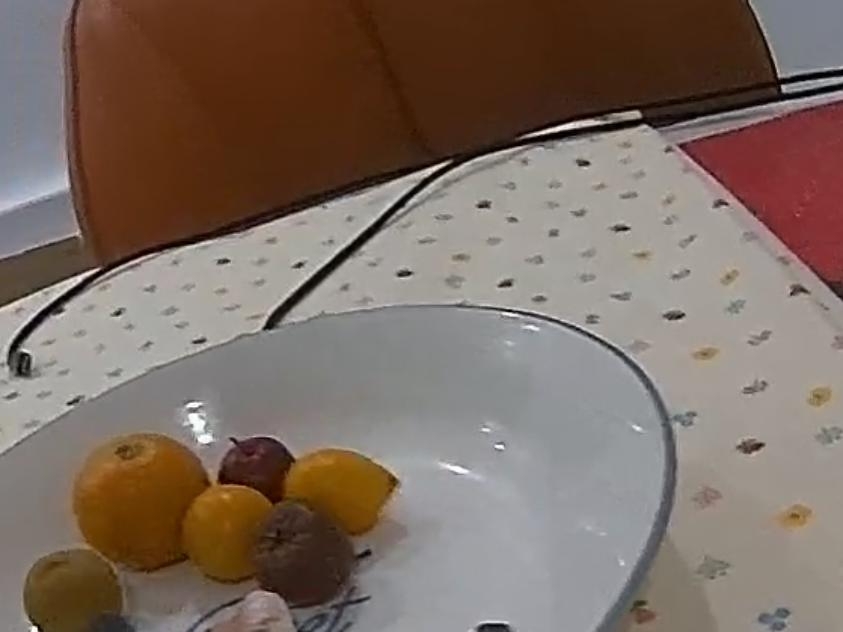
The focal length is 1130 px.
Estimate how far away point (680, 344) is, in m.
0.337
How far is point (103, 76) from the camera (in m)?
0.649
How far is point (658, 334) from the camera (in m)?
0.348
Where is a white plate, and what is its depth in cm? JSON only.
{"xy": [527, 444], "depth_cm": 28.2}
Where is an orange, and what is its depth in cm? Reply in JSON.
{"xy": [131, 492], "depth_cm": 30.3}
